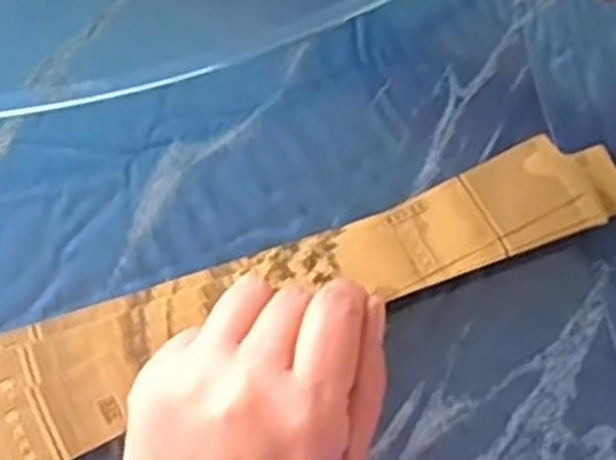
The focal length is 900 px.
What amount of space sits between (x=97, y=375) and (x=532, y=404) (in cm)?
17.0

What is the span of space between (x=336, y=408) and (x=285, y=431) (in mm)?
19

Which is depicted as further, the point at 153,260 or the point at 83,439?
the point at 153,260

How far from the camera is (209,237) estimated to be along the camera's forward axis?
1.242 feet

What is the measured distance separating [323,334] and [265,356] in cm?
1.9

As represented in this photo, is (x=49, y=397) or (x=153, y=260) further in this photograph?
(x=153, y=260)

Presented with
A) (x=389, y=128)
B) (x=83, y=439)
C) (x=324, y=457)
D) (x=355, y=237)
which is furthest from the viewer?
(x=389, y=128)

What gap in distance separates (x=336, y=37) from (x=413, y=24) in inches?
1.54

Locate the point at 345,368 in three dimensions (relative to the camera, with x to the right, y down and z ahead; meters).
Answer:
(0.011, 0.043, 0.290)

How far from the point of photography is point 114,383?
0.334 meters

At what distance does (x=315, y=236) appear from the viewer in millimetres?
364

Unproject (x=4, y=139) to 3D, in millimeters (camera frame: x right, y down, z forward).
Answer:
(-133, -39, 382)

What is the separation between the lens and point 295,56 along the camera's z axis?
16.01 inches

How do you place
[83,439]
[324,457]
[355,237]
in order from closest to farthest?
[324,457] → [83,439] → [355,237]

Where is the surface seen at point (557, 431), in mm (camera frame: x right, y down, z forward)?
(95, 77, 372)

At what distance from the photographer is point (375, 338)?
315 mm

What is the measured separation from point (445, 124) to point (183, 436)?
19.7cm

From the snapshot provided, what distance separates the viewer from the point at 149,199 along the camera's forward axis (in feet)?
1.245

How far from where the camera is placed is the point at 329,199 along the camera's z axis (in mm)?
389

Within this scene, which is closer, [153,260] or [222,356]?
[222,356]

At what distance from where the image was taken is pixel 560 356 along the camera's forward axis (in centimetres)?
38.2

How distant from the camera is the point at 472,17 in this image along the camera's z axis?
0.430 metres

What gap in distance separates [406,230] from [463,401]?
0.229 ft
